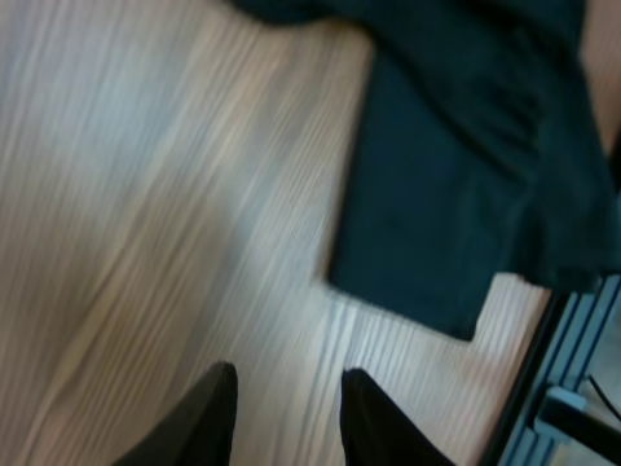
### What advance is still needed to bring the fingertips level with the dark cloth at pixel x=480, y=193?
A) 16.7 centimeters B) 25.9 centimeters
B)

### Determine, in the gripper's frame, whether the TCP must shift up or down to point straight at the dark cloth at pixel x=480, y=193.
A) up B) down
B)

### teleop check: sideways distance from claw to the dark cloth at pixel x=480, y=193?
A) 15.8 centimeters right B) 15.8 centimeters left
A)

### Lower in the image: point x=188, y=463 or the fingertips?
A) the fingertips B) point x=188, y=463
B)

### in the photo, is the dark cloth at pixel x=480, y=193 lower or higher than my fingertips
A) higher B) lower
A)

